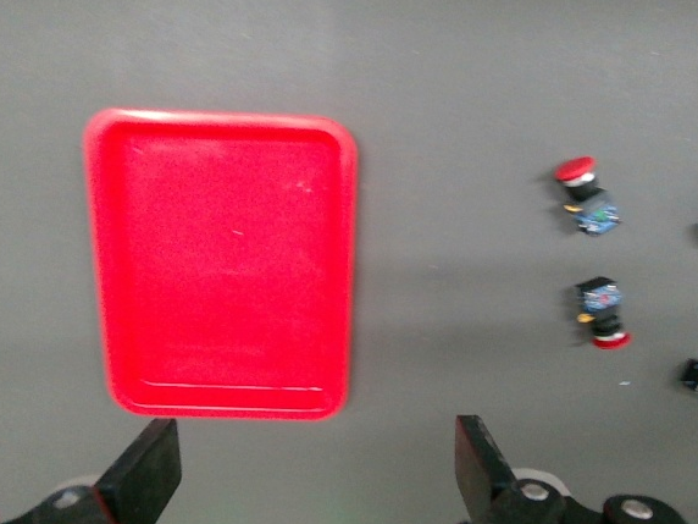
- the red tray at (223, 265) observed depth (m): 0.52
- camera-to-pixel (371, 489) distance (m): 0.59
